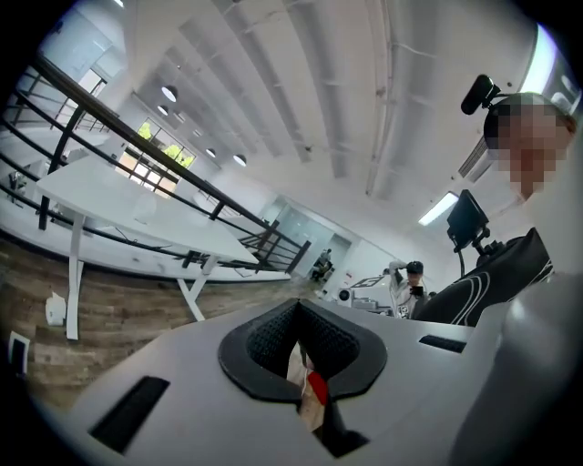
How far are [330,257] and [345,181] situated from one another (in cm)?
361.3

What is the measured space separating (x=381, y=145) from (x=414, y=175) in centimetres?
116.5

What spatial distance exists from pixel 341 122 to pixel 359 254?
11.717 ft

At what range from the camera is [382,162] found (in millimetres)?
2673

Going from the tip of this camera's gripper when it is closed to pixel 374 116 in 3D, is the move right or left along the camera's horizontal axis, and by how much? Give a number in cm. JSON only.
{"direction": "right", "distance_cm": 147.0}

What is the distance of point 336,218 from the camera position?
14.237ft

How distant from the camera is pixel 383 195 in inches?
154.65

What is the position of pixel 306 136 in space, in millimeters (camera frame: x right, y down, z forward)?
(385, -3225, 4018)

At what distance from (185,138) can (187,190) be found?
109.28 inches

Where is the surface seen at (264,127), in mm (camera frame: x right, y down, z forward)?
(-1200, -4178, 4625)

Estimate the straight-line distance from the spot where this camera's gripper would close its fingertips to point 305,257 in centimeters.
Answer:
641.4

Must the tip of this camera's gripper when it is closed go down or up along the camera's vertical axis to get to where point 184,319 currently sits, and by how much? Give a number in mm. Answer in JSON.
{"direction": "down", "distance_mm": 737}

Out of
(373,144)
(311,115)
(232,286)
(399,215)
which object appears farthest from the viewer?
(399,215)

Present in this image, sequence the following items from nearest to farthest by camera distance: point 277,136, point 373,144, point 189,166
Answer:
point 373,144 < point 277,136 < point 189,166

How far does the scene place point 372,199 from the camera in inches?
162.76

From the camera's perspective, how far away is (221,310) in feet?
4.528

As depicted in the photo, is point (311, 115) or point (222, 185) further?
point (222, 185)

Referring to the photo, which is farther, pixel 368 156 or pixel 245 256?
pixel 368 156

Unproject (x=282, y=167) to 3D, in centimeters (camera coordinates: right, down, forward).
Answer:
(-54.0, -296.6, 582.1)

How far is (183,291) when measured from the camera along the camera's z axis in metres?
1.156

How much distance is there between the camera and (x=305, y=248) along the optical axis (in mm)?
4567

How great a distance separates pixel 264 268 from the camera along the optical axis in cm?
336.7

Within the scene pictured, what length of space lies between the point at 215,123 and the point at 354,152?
6.507m

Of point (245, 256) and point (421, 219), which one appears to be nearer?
point (245, 256)

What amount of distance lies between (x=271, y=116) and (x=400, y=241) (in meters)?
5.754

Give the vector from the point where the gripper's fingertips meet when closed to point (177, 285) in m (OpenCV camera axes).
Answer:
(-1.330, 0.538, 1.106)

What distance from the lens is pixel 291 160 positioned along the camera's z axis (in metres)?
5.757
